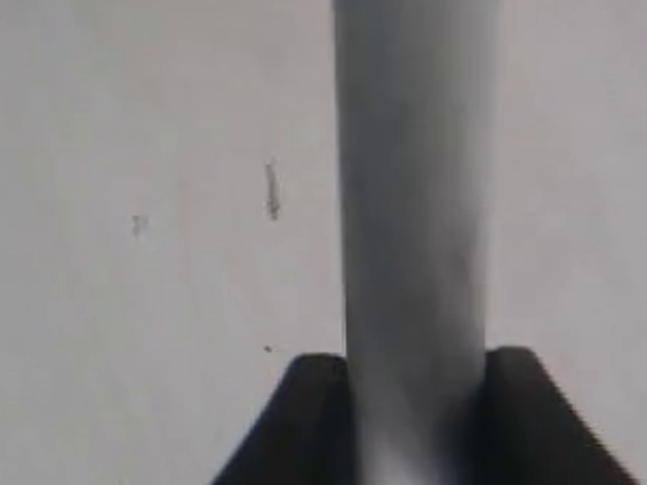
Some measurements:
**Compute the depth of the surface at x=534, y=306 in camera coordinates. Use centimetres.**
About 25.8 centimetres from the camera.

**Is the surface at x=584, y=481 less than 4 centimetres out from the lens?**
no

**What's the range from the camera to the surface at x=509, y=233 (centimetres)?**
25.7 centimetres.

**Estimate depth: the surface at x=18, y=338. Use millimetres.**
252 millimetres or so.

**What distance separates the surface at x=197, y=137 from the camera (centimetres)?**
Looks like 25.3 centimetres.

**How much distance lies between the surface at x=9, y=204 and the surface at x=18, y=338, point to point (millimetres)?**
Roughly 31 millimetres.

